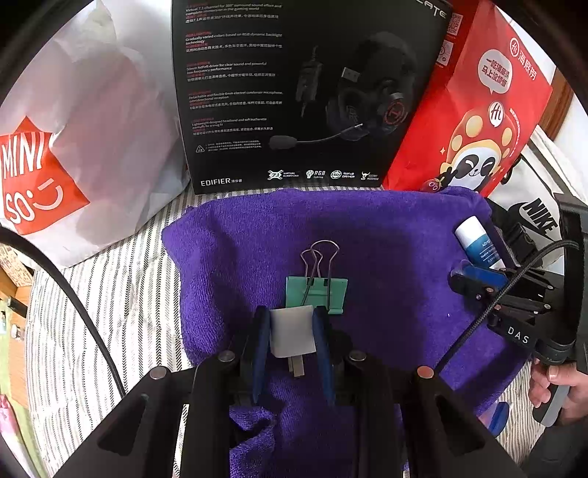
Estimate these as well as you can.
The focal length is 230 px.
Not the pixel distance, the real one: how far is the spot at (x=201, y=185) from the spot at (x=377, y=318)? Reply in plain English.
Somewhere around 0.193 m.
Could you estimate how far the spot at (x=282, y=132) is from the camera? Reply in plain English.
About 0.167 m.
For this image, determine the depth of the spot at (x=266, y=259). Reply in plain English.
The spot at (x=266, y=259) sits about 0.170 m away.
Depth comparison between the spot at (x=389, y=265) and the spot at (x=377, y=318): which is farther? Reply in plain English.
Probably the spot at (x=389, y=265).
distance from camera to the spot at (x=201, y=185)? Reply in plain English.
It's roughly 0.195 m from the lens.
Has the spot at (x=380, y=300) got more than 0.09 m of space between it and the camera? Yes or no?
Yes.
